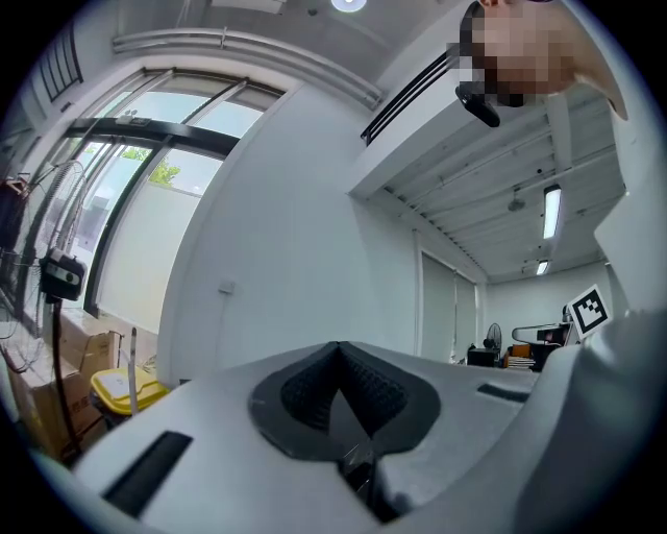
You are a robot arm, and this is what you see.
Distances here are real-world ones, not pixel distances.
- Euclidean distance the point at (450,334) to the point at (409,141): 342.1 centimetres
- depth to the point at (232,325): 87.2 centimetres
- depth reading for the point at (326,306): 122.4 centimetres
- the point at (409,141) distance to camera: 93.0 centimetres
